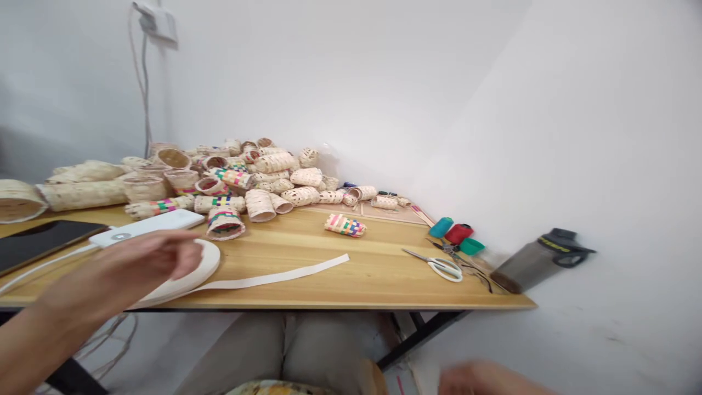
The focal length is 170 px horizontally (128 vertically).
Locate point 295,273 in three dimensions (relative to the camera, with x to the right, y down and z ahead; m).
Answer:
(-0.105, 0.193, 0.338)

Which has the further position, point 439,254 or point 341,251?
point 439,254

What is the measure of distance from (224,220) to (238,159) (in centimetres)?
31.7

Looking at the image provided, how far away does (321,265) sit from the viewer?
37.8 centimetres

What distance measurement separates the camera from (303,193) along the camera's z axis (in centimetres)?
58.9

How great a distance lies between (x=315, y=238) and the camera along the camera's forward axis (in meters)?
0.480

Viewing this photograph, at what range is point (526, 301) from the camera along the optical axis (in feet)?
1.461

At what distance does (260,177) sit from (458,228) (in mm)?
745

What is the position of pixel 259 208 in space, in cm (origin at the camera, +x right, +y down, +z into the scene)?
(-23.1, 3.6, 44.6)

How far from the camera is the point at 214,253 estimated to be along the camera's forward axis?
321 millimetres

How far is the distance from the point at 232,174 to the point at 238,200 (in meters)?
0.102

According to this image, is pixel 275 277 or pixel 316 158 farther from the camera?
pixel 316 158

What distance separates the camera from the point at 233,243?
0.394 m

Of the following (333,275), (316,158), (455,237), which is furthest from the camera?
(316,158)

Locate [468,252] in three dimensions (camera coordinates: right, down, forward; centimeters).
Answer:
(40.5, 24.2, 58.9)

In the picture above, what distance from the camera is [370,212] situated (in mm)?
729

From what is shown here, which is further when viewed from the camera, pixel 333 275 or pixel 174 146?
pixel 174 146

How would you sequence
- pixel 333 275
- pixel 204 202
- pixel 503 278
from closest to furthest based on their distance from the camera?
pixel 333 275 → pixel 204 202 → pixel 503 278

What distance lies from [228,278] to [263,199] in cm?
25.2

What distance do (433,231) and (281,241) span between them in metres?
0.550

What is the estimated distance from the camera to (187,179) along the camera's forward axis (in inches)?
17.11

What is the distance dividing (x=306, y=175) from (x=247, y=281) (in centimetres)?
44.4

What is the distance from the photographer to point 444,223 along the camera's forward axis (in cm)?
63.3
